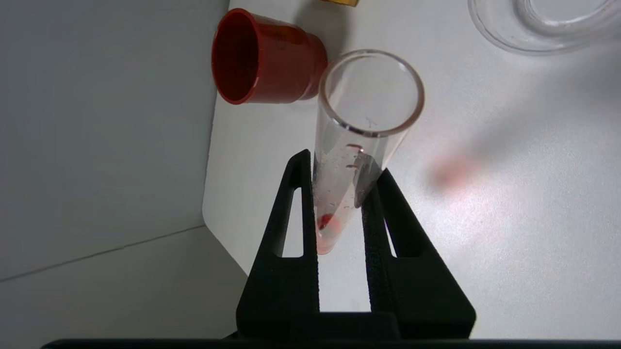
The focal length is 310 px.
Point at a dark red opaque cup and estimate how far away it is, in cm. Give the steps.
Location: (268, 56)
Edge pixels: (254, 102), (279, 21)
Span in pixels = sqrt((279 - 254)**2 + (102 - 21)**2) = 85 px
Actual span ~ 7.7 cm
Depth = focal length * actual span / span in pixels = 310 * 7.7 / 85 = 28.1 cm
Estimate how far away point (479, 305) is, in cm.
24.2
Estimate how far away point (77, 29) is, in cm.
34.4
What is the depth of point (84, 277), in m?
0.49
